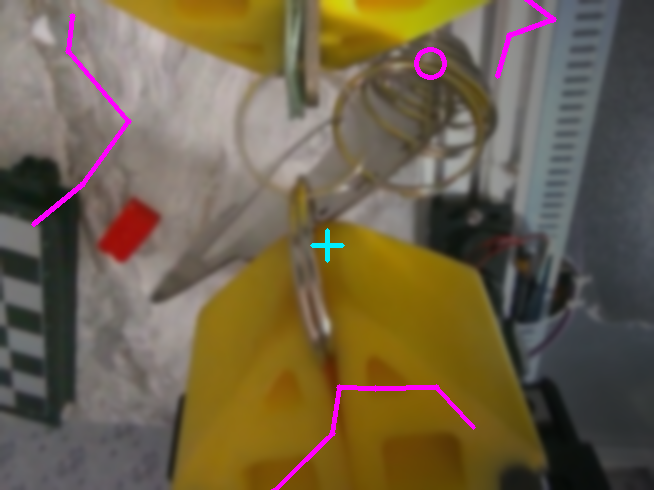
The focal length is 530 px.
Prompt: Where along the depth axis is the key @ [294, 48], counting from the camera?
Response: 0.073 m

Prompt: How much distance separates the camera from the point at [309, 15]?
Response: 0.070 m

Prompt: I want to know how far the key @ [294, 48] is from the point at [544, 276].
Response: 0.485 m

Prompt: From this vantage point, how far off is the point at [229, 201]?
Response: 0.488 m

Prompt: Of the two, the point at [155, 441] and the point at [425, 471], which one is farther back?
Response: the point at [155, 441]

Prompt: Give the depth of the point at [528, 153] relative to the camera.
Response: 0.433 m

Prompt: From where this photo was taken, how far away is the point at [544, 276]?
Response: 0.507 m

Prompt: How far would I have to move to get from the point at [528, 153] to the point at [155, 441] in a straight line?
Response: 0.650 m

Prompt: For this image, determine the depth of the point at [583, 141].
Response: 0.423 m

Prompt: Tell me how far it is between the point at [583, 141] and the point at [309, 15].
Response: 0.411 m

